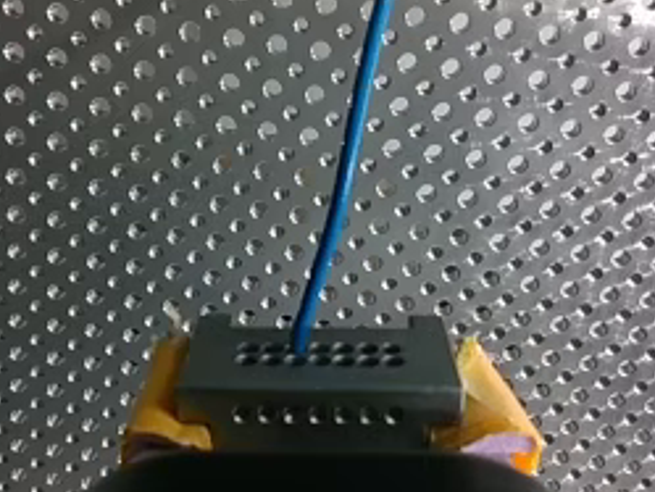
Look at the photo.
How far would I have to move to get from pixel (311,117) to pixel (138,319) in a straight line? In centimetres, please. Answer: 14.2 cm or so.
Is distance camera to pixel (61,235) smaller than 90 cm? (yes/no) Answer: yes
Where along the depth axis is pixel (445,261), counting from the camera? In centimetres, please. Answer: Somewhere near 39.9 cm.
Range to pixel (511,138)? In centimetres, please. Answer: 37.5 cm or so.
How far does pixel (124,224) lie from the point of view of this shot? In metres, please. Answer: 0.395 m from the camera.
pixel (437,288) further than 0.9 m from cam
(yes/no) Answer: no
